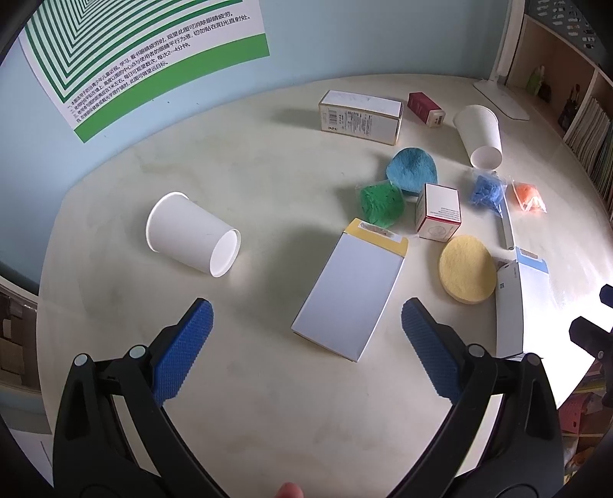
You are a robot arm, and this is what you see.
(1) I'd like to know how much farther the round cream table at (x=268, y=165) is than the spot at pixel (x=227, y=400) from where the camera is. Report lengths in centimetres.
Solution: roughly 12.0 cm
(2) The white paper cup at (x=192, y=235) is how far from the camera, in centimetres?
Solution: roughly 19.9 cm
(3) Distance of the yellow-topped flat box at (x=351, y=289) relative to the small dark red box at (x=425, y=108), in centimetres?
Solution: roughly 31.0 cm
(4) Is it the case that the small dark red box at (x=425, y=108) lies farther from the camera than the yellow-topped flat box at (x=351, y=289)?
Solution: yes
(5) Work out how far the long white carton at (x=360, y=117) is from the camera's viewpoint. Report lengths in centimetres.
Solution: roughly 27.4 cm
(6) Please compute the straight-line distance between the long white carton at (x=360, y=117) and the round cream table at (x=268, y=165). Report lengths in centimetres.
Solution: roughly 13.8 cm
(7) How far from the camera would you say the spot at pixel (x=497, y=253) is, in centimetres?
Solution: roughly 20.9 cm
